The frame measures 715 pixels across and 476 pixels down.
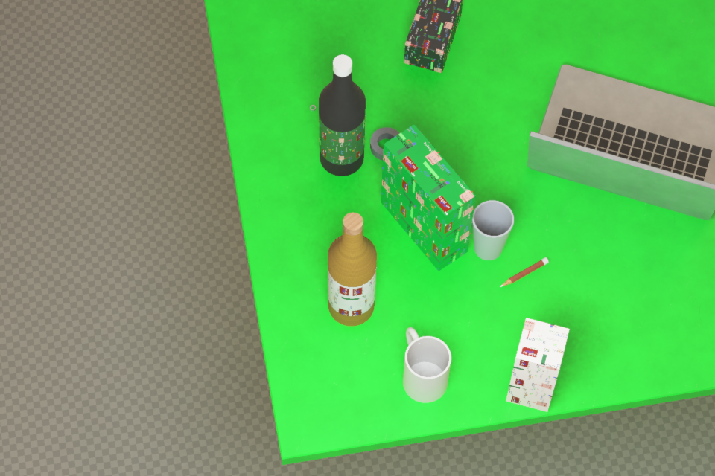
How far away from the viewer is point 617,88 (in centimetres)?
323.0

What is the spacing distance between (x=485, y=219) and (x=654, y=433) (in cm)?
104.1

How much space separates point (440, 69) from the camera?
3244 millimetres

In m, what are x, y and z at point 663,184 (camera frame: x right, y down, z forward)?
(0.491, -0.086, 3.002)

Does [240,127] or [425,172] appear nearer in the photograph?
[425,172]

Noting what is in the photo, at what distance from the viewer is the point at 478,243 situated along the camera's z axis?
119.84 inches

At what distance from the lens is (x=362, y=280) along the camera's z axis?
2.89m

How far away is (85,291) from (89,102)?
47.6cm

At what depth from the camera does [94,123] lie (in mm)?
4232

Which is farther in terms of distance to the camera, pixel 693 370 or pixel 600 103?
pixel 600 103

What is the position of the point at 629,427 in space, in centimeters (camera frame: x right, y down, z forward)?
(57.1, 39.8, 392.0)

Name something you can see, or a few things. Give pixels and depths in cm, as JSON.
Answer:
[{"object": "bottle", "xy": [351, 274], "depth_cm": 286.7}]

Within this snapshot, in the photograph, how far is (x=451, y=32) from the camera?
10.577 ft

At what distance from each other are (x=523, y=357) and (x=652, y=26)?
2.567 ft

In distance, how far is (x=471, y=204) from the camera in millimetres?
2937

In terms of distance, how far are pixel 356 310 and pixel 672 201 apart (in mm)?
559

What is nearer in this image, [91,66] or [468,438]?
[468,438]

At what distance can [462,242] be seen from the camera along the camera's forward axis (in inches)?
119.84
